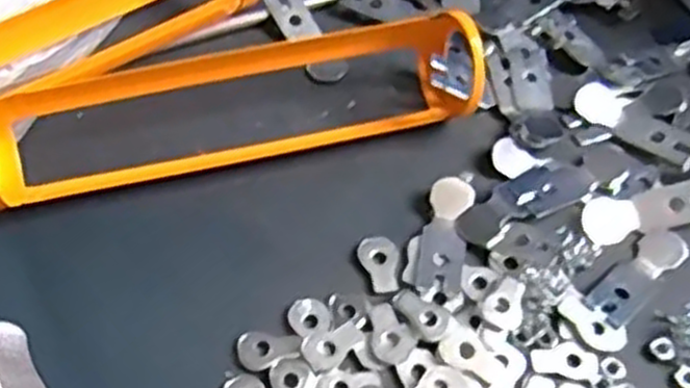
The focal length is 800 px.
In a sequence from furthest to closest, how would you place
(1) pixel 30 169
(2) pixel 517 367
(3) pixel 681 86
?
(3) pixel 681 86
(1) pixel 30 169
(2) pixel 517 367

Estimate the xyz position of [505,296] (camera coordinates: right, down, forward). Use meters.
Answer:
(0.071, 0.047, 0.370)

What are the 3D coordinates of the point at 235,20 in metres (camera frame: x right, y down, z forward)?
(-0.061, -0.095, 0.450)

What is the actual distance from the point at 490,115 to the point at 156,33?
0.18 meters

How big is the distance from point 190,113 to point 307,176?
0.07 metres

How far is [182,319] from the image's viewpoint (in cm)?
35.5

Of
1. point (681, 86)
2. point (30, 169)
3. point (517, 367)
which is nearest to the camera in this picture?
point (517, 367)

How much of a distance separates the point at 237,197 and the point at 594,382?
0.599 ft

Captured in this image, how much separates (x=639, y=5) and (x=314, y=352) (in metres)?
0.28

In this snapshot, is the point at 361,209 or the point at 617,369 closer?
the point at 617,369

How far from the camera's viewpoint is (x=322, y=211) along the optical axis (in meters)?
0.39

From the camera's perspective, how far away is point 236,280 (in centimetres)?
36.6

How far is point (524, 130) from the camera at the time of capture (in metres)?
0.43

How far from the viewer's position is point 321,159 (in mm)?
413

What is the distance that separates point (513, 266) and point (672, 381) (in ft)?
0.27

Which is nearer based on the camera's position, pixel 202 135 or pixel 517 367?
pixel 517 367

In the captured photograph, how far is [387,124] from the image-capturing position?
0.43m

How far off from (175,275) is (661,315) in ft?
0.73

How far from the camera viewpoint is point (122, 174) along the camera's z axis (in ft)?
1.28

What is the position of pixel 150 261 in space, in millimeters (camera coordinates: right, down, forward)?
(-92, 32, 370)

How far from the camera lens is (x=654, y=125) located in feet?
1.43

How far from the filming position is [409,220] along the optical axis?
395 mm

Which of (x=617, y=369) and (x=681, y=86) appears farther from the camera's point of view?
(x=681, y=86)
